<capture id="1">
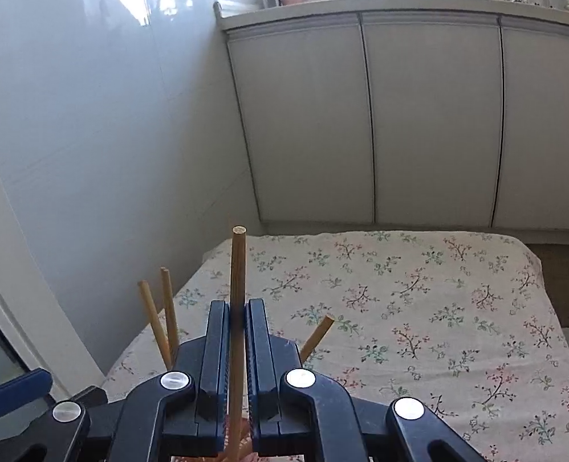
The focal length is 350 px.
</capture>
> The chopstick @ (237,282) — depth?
0.119 metres
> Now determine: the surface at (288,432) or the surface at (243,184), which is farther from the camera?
the surface at (243,184)
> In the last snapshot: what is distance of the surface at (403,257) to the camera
0.569 metres
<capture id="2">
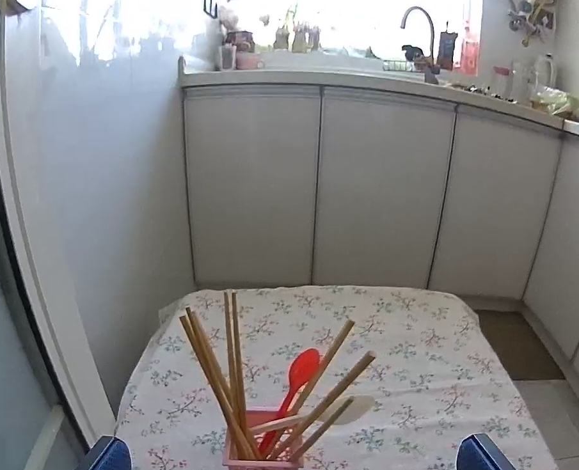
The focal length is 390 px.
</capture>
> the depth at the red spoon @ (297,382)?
0.381 metres
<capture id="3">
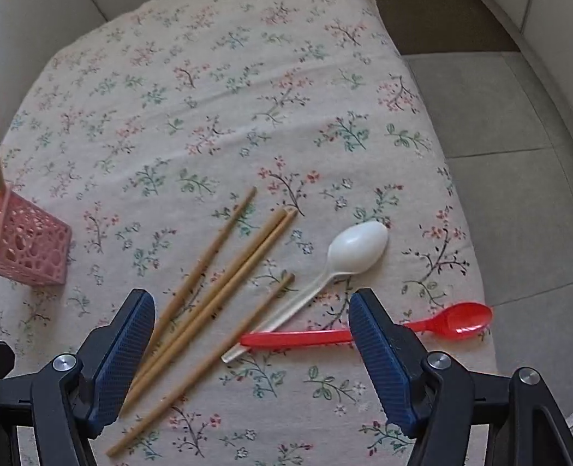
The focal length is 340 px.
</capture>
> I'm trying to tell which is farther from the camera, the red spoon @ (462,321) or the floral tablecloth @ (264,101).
the floral tablecloth
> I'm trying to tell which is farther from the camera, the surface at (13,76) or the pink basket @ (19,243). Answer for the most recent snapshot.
the surface at (13,76)
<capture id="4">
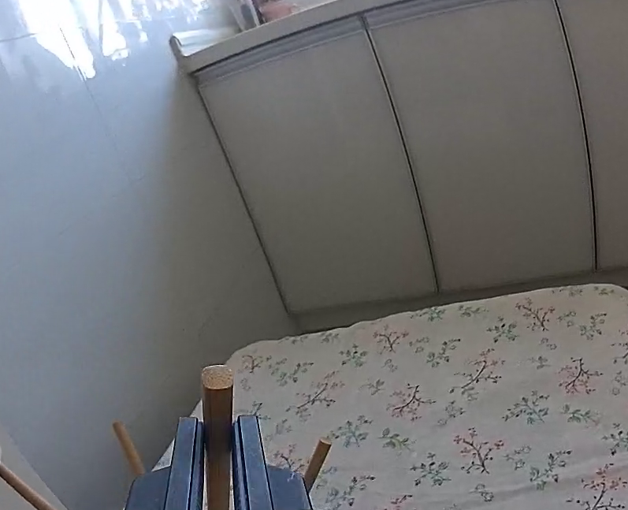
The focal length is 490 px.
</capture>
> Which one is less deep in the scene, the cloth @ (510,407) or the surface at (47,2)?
the cloth @ (510,407)
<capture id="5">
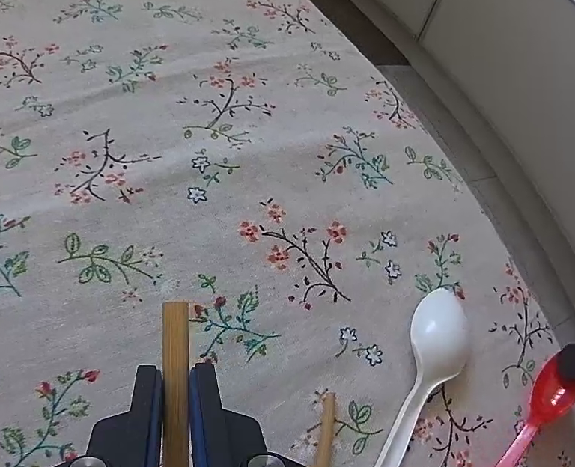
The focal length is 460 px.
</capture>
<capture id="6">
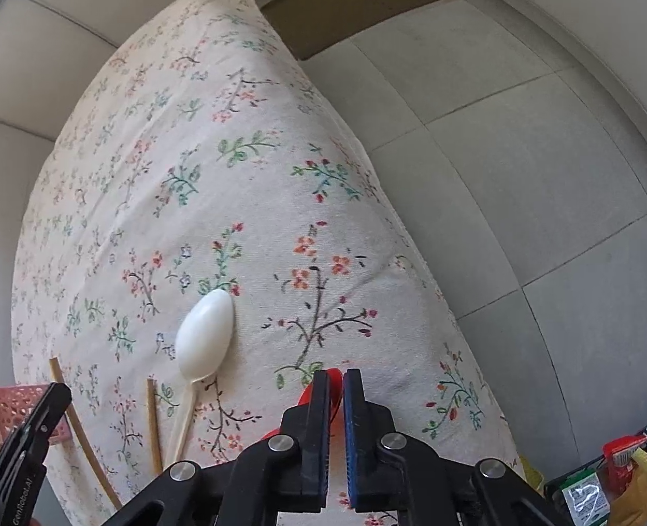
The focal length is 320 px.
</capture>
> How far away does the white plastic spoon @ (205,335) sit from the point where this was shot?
0.156 metres
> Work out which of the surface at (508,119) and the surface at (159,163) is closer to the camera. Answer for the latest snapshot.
the surface at (159,163)
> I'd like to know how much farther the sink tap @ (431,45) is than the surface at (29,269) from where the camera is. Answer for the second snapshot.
1.090 metres
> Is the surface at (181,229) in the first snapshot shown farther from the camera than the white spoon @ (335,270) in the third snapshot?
yes
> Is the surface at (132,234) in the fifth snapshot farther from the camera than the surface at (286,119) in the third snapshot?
no
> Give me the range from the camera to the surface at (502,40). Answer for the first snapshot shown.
0.715 metres
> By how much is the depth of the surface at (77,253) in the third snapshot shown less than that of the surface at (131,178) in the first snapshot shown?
0.304 metres
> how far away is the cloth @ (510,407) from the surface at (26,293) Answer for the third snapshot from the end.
0.592 metres
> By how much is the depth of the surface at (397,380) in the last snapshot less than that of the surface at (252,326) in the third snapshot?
0.128 metres
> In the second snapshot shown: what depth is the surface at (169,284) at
1.078 metres
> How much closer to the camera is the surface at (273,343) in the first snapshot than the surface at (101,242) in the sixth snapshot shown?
0.148 metres
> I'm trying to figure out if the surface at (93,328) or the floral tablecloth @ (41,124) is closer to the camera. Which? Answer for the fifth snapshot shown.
the surface at (93,328)
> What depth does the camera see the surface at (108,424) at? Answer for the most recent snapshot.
0.209 metres
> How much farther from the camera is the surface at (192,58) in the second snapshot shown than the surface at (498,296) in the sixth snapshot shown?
0.763 metres
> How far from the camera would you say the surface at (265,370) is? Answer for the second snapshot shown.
0.590 metres
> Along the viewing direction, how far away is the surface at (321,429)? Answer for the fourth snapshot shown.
0.529 metres
